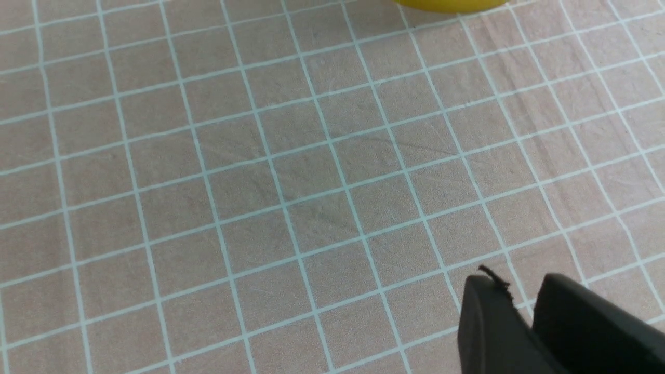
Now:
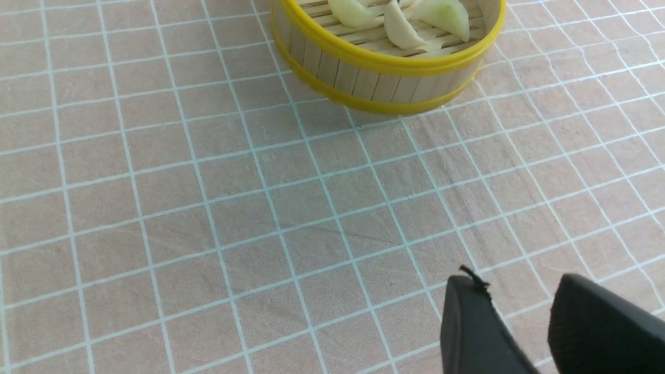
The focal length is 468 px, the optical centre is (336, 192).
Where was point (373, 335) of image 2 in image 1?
[425, 244]
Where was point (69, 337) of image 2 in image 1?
[130, 238]
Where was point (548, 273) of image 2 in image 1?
[614, 186]
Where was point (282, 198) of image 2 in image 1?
[331, 106]
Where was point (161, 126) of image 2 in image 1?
[206, 31]
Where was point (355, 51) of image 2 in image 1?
out of view
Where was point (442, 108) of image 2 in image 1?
[507, 5]
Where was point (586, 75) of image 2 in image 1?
out of view
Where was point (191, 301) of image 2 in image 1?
[244, 207]
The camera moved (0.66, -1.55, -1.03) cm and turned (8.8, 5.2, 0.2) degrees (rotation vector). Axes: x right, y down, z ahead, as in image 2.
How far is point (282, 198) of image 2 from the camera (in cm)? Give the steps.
In image 1: (331, 106)
Lens distortion: small
With the camera's turn undone = (331, 106) rotated by (-8.8, -5.2, -0.2) degrees = (289, 179)
Shift in y = 179 - 198 = -19 px
Pixels from centre = 179 - 192 = -13 px
Depth = (focal length * move down - pixels from centre * move ahead) / shift = (468 * (-1.55) - (-13) * (-1.03)) / (-19) = (-725.4 - 13.39) / (-19) = -738.79 / (-19) = 38.9 cm
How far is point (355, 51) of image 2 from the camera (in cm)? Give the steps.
In image 1: out of view, so can't triangulate
Estimated depth: about 39.0 cm
